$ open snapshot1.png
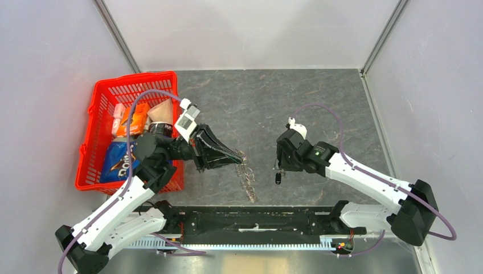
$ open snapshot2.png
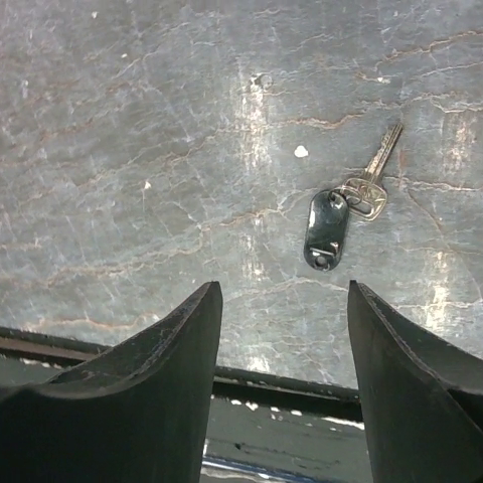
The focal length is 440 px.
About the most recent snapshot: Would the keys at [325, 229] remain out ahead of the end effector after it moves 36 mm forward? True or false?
true
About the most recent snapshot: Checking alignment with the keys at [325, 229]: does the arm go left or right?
right
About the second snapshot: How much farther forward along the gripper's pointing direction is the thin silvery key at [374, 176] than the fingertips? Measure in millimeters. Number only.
92
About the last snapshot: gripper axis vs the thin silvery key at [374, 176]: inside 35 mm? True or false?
false
